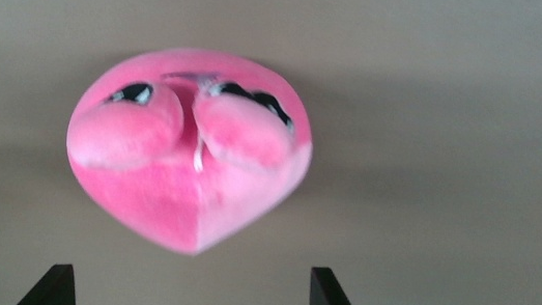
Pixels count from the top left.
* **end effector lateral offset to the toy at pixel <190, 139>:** 7 mm left
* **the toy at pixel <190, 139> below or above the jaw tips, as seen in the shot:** above
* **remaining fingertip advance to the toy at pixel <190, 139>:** 64 mm
